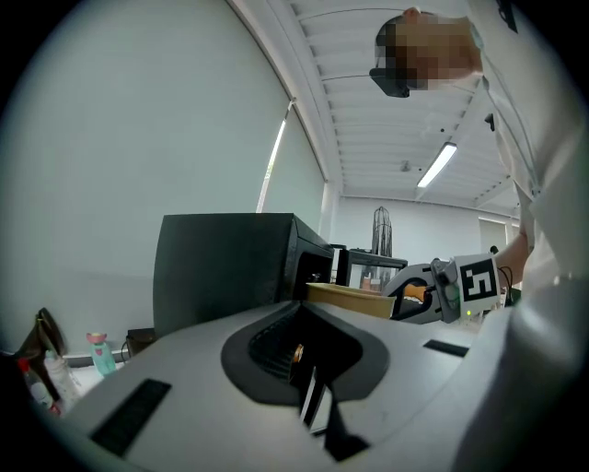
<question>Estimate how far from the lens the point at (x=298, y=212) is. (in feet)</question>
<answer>Roughly 5.5 feet.</answer>
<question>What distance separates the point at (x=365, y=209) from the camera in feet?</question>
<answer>Roughly 11.0 feet.</answer>
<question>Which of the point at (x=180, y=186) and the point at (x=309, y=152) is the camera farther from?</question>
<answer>The point at (x=309, y=152).</answer>
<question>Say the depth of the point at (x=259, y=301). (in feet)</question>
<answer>Roughly 0.4 feet.</answer>
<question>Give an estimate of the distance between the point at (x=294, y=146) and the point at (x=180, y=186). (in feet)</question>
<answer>Roughly 4.2 feet.</answer>
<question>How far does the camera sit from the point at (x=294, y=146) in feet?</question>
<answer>Roughly 4.5 feet.</answer>
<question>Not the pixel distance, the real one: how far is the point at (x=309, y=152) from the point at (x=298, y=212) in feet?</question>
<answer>Roughly 3.1 feet.</answer>
